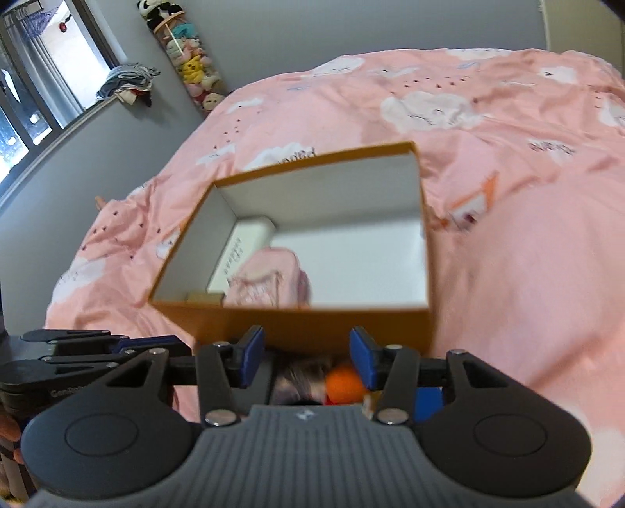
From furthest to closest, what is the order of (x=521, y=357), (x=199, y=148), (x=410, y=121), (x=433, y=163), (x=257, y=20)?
(x=257, y=20), (x=199, y=148), (x=410, y=121), (x=433, y=163), (x=521, y=357)

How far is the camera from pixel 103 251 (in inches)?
20.63

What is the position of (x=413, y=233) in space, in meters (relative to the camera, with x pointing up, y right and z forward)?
(0.039, 0.140, 0.373)

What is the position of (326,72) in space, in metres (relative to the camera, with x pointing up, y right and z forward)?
(0.724, 0.069, 0.942)

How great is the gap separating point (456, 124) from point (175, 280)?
563mm

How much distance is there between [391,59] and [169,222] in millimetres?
905

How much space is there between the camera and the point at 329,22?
1413 millimetres

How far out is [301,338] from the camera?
27.3cm

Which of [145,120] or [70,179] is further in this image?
[145,120]

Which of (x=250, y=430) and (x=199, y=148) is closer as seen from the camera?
(x=250, y=430)

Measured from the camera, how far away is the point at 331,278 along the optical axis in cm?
37.8

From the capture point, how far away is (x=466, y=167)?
0.36m

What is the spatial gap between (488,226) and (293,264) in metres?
0.22

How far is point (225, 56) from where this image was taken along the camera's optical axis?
1.71 metres

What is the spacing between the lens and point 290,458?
42 mm

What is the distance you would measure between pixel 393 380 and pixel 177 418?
57 millimetres

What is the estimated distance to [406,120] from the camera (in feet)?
1.68

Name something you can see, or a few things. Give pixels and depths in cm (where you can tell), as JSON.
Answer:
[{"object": "card box", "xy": [238, 258]}, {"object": "orange ball", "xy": [344, 385], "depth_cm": 25.8}]
